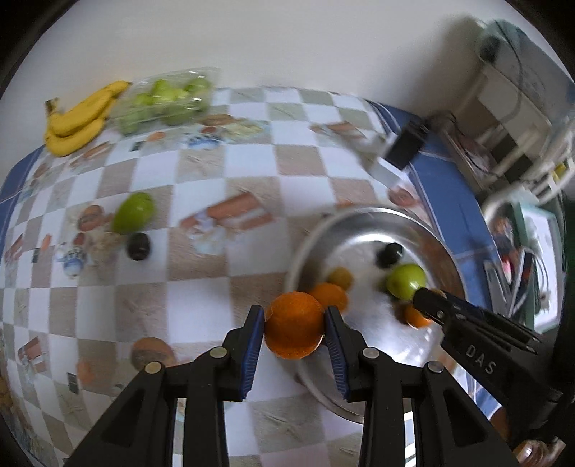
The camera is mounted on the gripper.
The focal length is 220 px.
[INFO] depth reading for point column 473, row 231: 30.3 cm
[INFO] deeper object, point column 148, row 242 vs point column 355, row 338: point column 148, row 242
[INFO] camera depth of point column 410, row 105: 41.0 cm
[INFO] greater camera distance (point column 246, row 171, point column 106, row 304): point column 246, row 171
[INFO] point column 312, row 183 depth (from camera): 26.8 cm
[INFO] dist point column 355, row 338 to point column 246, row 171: 23.7 cm
